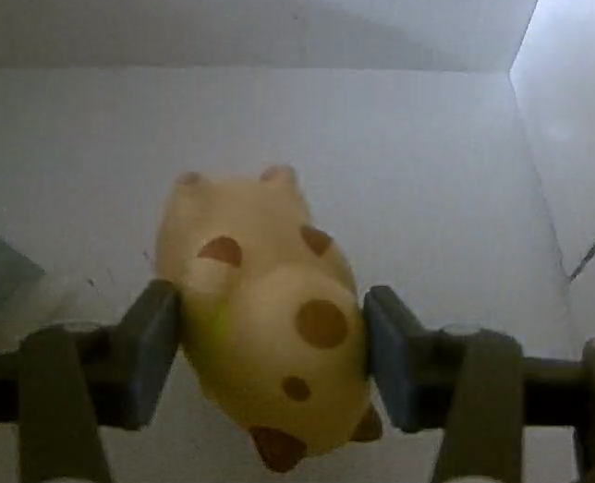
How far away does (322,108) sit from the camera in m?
0.259

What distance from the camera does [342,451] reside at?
0.196 metres

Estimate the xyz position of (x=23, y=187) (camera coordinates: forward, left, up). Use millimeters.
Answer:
(230, 97, 17)

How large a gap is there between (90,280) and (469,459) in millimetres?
171

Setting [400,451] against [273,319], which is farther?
[400,451]

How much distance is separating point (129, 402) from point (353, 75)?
20.2cm

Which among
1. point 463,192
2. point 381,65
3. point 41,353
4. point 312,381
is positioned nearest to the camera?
point 41,353

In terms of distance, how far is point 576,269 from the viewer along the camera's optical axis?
0.220 meters

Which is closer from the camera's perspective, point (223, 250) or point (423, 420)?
point (423, 420)

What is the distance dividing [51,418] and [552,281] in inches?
7.62

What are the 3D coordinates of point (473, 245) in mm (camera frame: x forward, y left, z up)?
(234, -61, -2)

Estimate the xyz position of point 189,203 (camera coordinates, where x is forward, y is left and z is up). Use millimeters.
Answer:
(155, 24, 8)

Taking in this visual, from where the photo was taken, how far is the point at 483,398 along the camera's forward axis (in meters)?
0.079

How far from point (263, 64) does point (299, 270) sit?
0.480 ft

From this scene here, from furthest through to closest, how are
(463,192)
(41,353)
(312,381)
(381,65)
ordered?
(381,65) > (463,192) > (312,381) > (41,353)

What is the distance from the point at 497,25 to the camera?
9.92 inches

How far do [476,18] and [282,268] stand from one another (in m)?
0.158

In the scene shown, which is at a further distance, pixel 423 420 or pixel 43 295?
pixel 43 295

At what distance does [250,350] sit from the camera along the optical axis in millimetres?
132

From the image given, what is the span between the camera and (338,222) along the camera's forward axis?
0.770ft

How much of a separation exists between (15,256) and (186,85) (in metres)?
0.111

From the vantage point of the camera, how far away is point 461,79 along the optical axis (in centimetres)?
27.1

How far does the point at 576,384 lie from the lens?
0.281 ft
